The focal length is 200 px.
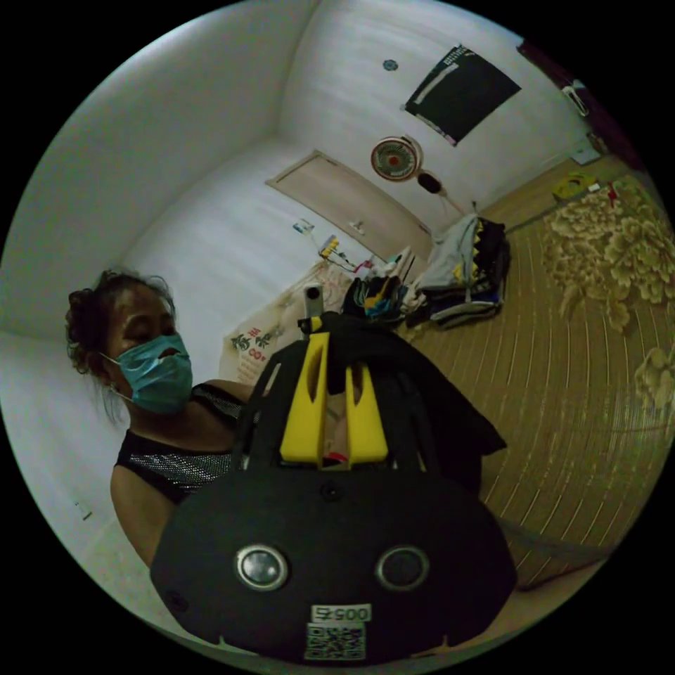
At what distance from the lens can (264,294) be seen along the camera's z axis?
1.662 meters

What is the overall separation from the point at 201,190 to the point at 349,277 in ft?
6.687

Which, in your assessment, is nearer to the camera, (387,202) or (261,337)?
(261,337)

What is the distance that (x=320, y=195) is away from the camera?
194.9 centimetres

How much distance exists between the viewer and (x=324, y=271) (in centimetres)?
179.4

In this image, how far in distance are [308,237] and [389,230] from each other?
102.4 cm

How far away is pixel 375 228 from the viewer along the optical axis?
6.906 ft

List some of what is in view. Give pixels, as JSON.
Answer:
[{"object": "person", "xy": [155, 422]}]

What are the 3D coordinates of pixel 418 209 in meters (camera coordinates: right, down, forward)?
(1.079, -1.794, 2.187)

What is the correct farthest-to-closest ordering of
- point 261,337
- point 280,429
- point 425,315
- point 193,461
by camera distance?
point 261,337 → point 425,315 → point 193,461 → point 280,429

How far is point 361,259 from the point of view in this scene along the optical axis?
6.555 ft

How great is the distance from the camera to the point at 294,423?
0.224 ft

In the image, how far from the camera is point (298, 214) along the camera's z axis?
1847 millimetres

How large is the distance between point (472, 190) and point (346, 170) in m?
1.654

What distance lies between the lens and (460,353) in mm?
602

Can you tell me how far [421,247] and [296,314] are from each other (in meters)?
1.881

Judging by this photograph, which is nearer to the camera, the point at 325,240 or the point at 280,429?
the point at 280,429

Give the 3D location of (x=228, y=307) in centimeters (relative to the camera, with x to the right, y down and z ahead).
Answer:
(-96.0, -30.3, 155.5)
